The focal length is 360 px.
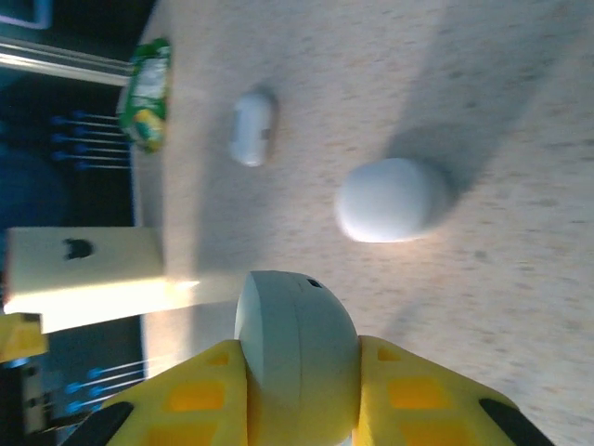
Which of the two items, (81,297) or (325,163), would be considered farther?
(81,297)

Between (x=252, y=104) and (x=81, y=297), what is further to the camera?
(x=81, y=297)

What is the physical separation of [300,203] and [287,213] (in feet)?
0.063

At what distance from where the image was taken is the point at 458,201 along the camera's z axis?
6.69 inches

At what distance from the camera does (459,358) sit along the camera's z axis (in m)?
0.172

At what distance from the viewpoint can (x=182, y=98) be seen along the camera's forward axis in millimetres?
486

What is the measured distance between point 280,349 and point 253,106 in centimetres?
24.7

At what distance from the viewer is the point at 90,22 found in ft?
2.165

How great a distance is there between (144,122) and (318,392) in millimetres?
556

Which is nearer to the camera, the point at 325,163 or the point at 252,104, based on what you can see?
the point at 325,163

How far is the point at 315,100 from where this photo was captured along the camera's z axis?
255 mm

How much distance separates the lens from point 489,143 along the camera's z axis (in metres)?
0.157

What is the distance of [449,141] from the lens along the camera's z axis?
0.172 m

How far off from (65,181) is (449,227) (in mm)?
794

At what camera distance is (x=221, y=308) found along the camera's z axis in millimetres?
404

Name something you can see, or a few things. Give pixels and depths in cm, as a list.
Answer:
- white case (390,200): 17.0 cm

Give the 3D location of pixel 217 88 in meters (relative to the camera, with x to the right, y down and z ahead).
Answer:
(-0.087, -0.149, 0.390)

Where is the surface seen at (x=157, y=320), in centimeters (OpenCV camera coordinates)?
(-25.0, 16.5, 64.2)
